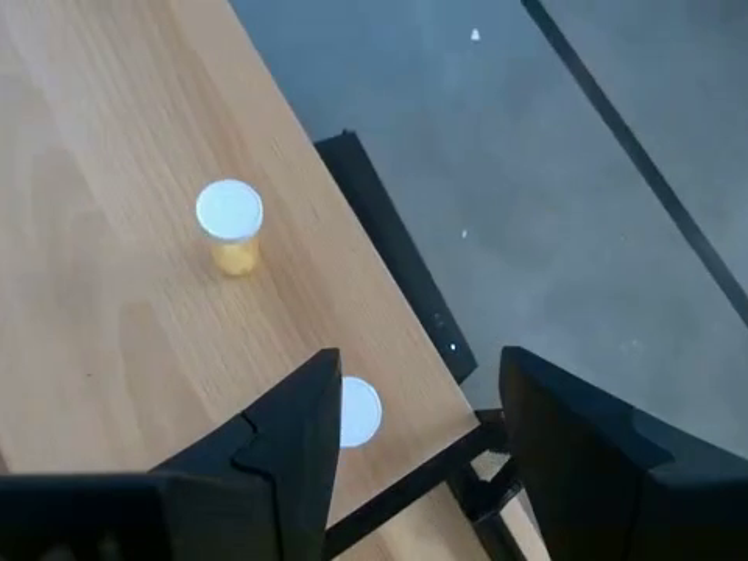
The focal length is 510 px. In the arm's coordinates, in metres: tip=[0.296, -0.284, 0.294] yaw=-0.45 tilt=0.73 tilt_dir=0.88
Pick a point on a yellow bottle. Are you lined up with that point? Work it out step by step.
Yellow bottle: at (232, 229)
Where the gripper would land if lowered straight down: (357, 407)
Offset right in the image ≈ -0.053 m
Offset up in the image ≈ 0.069 m
Image right, in the arm's axes = (cos(yaw), sin(yaw)) = (cos(-0.45), sin(-0.45)) = (0.900, -0.435)
Image up, in the arm's axes = (-sin(yaw), cos(yaw)) = (0.435, 0.900)
Move = offset right × image right + offset up × image up = -0.053 × (0.900, -0.435) + 0.069 × (0.435, 0.900) = (-0.018, 0.085) m
Goal = tip + move = (0.296, -0.284) + (-0.018, 0.085) = (0.278, -0.199) m
Distance to move = √((-0.018)² + 0.085²) = 0.087 m
Lined up (within 0.02 m)? 0.087 ≥ 0.02, so no
